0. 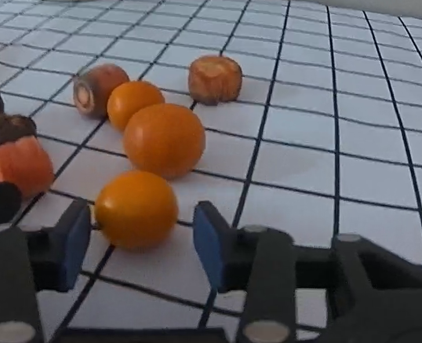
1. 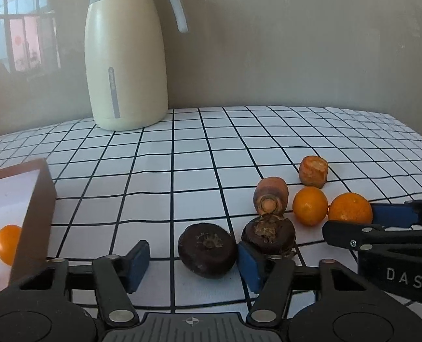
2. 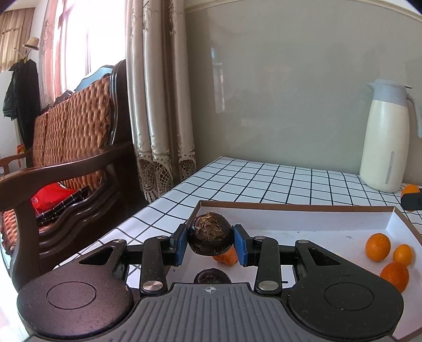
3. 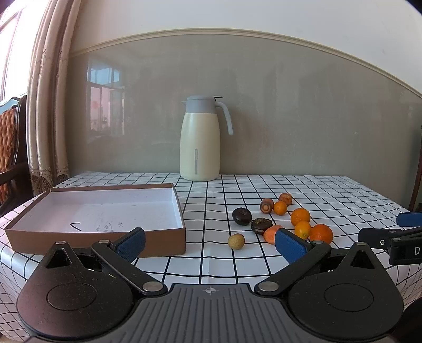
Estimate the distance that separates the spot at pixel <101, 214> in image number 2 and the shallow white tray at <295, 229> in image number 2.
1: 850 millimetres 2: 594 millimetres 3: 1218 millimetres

2

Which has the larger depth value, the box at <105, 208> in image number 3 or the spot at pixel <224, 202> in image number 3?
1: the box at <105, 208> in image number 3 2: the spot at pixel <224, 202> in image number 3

2

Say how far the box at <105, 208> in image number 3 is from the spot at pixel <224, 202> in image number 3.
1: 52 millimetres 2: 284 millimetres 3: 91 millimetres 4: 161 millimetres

2

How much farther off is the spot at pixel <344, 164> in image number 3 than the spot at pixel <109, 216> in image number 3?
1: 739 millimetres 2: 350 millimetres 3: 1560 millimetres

2

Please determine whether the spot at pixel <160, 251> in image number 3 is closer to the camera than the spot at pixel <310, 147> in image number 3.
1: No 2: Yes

2

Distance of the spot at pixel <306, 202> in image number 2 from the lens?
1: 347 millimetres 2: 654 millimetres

1

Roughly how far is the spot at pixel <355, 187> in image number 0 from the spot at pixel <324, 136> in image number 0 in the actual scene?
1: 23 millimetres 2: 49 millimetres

2

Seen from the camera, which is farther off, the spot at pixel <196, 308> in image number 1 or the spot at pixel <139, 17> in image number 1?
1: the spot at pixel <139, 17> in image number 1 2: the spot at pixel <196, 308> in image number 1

1

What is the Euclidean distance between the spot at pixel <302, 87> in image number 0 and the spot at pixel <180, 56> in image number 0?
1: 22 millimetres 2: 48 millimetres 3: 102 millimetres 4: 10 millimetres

3

